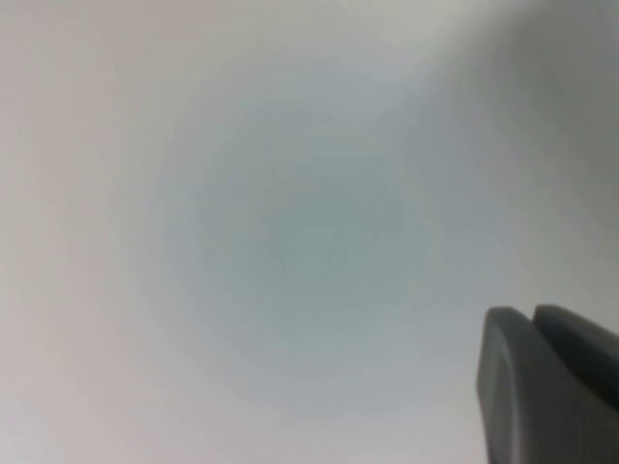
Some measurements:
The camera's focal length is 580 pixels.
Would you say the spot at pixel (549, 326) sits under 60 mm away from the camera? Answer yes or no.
no
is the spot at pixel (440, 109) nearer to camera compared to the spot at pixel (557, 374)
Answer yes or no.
no
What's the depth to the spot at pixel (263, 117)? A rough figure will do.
303 mm
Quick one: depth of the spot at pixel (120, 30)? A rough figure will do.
298 mm
